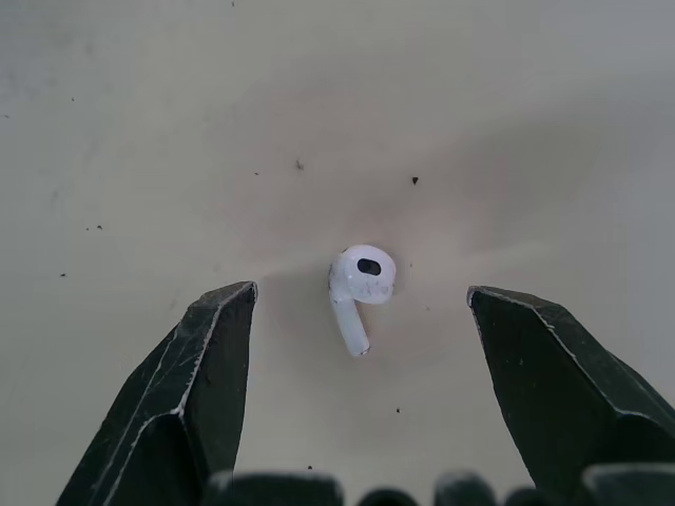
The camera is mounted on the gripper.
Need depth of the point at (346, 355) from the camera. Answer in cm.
Depth: 12.1 centimeters.

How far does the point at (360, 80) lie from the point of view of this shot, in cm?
Maybe 11.0 centimeters.

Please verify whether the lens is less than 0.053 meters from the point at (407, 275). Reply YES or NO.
NO

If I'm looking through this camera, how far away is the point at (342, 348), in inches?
That's 4.8 inches.

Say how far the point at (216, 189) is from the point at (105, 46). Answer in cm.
They're about 4.6 centimeters apart.

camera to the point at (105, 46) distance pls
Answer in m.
It's about 0.107 meters away.

